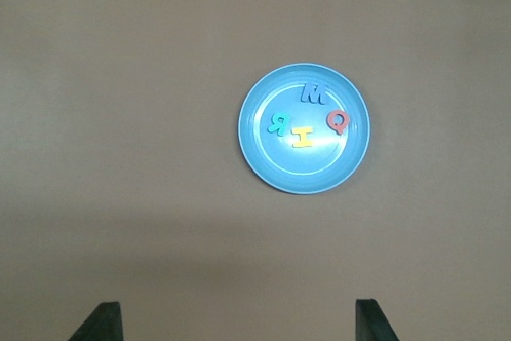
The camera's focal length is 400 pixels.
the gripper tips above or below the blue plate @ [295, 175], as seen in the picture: Below.
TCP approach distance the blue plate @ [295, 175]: 44.1 centimetres.
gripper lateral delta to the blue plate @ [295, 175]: Right by 5.9 centimetres.
